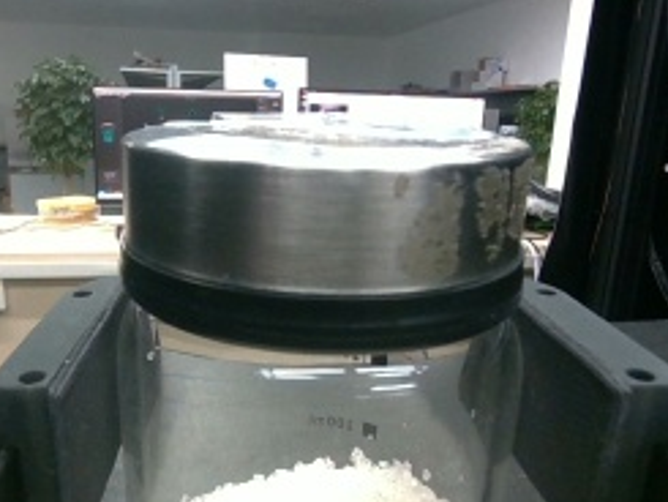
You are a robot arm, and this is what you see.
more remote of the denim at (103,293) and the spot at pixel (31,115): no denim in view
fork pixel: not in view
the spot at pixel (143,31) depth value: 496.7 centimeters
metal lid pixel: (325,216)
